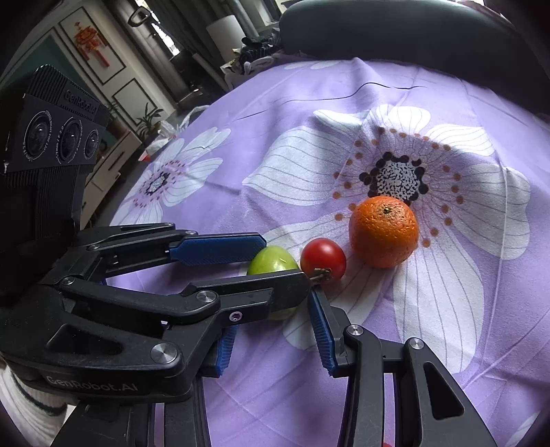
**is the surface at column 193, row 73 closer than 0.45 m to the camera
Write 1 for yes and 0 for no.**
0

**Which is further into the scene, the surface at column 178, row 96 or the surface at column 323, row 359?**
surface at column 178, row 96

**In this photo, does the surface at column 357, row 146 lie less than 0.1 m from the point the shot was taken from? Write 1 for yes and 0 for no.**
0

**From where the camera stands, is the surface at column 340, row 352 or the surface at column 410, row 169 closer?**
surface at column 340, row 352

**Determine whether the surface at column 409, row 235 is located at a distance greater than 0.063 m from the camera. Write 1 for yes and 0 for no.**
1

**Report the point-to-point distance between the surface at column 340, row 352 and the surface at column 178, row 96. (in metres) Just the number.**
2.58

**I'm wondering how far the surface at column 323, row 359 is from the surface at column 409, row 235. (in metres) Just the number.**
0.07

